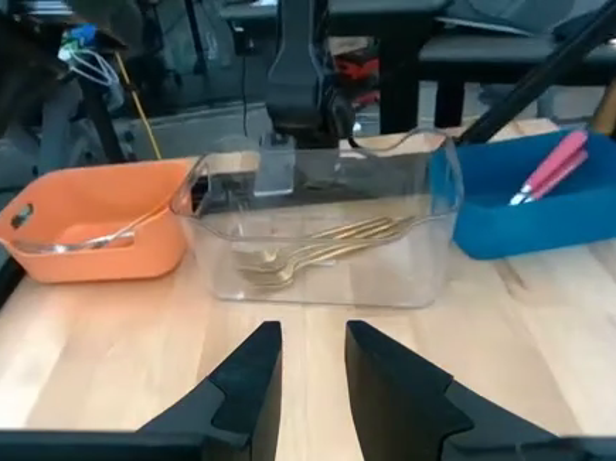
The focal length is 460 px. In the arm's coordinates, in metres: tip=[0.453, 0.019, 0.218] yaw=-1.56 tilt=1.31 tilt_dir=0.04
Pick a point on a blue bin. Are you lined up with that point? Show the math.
Blue bin: pixel (586, 212)
Spot straight below the gripper: below the picture
Error right in the picture ≈ 0.268 m
Error up in the picture ≈ 0.293 m
Picture right, in the arm's axes = (cos(yaw), sin(yaw)) = (cos(-1.56), sin(-1.56)) = (0.011, -1.000)
Picture up, in the arm's axes = (-sin(yaw), cos(yaw)) = (1.000, 0.011)
Move = error right × picture right + error up × picture up = 0.268 × (0.011, -1.000) + 0.293 × (1.000, 0.011) = (0.296, -0.265) m
Goal = tip + move = (0.453, 0.019) + (0.296, -0.265) = (0.749, -0.246) m
Distance to move = √(0.296² + (-0.265)²) = 0.397 m
Lined up (within 0.02 m)? 0.397 ≥ 0.02, so no
